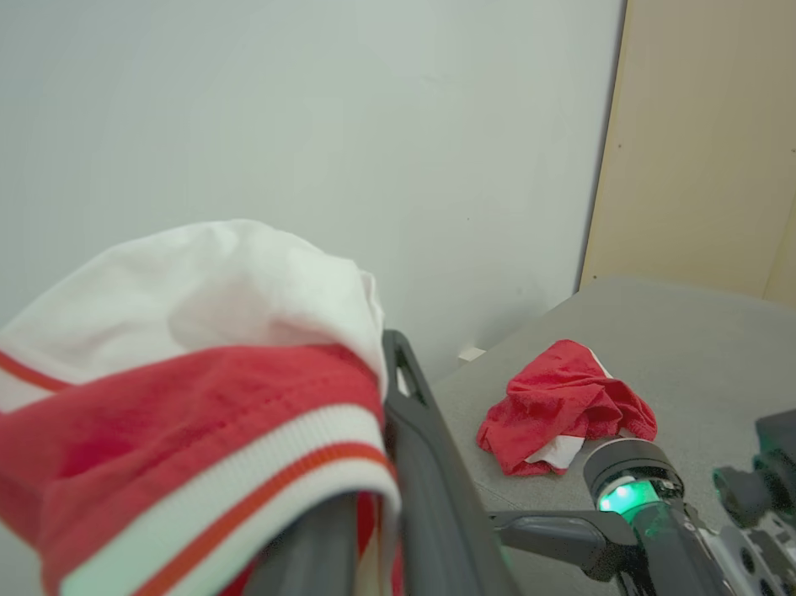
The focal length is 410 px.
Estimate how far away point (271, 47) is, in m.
0.574
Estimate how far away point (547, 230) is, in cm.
134.7
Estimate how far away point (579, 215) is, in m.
1.505
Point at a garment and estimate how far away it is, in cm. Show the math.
Position in the image: (566, 405)
Edge pixels: (511, 475), (614, 379)
Apparent size = sqrt((614 - 511)**2 + (475 - 379)**2) = 141 px
Real size ~ 17.4 cm
Distance = focal length * real size / apparent size = 410 * 17.4 / 141 = 50.6 cm
